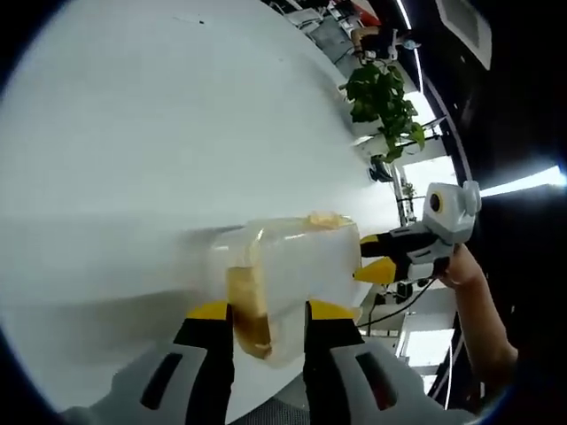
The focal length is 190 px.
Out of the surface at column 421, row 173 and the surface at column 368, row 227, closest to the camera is the surface at column 368, row 227.
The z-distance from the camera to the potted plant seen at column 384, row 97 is 43.7 centimeters.
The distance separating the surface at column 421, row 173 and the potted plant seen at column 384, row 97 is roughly 441.2 centimeters.
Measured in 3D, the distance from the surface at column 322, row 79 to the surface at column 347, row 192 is 40.6 centimeters.
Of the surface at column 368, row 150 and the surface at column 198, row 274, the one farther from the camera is the surface at column 368, row 150.
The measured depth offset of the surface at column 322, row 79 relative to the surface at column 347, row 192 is 7.7 centimeters.
